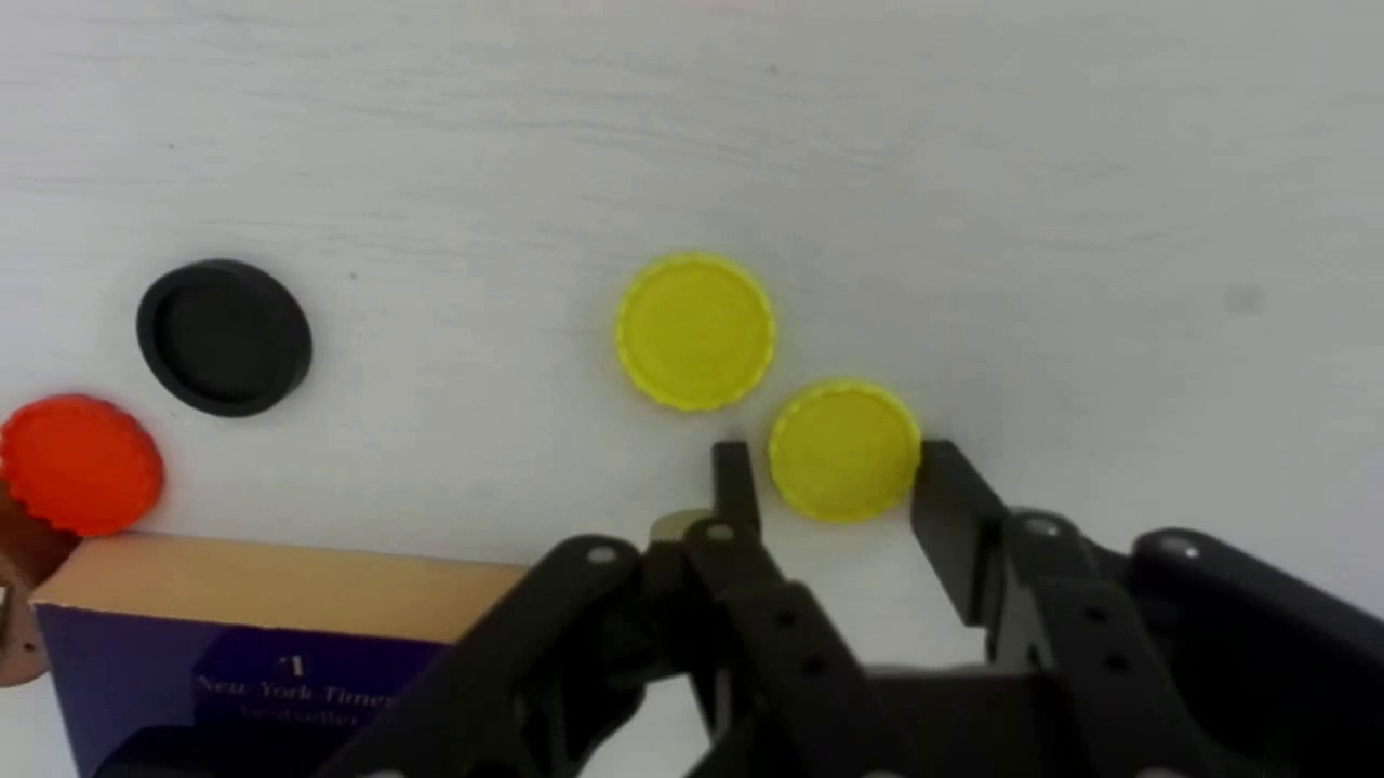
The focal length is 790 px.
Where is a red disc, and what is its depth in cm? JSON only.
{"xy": [82, 466], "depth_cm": 17.0}
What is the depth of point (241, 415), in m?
0.16
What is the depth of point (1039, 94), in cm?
14.0
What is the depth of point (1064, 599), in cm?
10.0
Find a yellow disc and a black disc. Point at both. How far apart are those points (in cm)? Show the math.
Yellow disc: pixel (843, 450), depth ≈ 16.2 cm
Black disc: pixel (224, 337), depth ≈ 15.9 cm
Difference in the image plane ≈ 12.7 cm
Depth difference = 16.2 - 15.9 = 0.3 cm
Total distance = √(difference in the image plane² + depth difference²) = √(12.7² + 0.3²) = 12.7 cm
